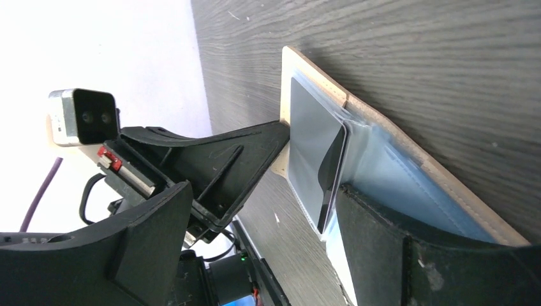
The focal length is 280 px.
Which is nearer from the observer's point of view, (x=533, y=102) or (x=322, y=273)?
(x=533, y=102)

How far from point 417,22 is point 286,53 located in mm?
78

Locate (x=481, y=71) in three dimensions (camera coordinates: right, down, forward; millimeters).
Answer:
(60, -24, 76)

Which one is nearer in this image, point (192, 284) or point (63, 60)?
point (192, 284)

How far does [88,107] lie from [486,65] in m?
0.235

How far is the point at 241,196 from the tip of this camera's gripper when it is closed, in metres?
0.042

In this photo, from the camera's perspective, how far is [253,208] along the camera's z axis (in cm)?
36.5

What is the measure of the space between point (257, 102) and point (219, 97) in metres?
0.176

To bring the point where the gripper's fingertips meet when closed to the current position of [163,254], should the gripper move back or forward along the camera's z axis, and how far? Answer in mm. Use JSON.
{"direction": "back", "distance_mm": 40}

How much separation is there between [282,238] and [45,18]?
1.736 ft

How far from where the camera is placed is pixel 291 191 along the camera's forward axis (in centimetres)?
22.9

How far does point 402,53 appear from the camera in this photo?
0.327 feet

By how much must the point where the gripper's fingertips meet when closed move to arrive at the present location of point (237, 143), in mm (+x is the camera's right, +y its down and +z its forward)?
(-17, -27, 41)

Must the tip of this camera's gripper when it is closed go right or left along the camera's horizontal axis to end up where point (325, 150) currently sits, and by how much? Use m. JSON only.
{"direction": "right", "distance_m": 0.032}

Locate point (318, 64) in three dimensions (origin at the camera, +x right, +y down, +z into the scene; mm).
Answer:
(28, -51, 152)

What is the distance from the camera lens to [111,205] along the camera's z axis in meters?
0.217

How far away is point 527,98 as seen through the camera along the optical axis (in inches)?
2.69

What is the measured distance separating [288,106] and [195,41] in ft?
1.452

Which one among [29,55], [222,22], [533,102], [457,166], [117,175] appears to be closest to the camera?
[533,102]

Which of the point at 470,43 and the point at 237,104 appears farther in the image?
the point at 237,104

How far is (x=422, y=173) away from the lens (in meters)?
0.094

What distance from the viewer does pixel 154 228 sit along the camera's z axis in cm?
10.1

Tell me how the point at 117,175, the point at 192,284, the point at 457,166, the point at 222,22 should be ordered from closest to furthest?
the point at 457,166
the point at 117,175
the point at 222,22
the point at 192,284

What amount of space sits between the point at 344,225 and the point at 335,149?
0.037 m

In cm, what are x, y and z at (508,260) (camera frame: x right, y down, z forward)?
(3.9, 1.7, 4.5)

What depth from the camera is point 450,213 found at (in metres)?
0.086

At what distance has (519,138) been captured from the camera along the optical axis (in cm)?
7.2
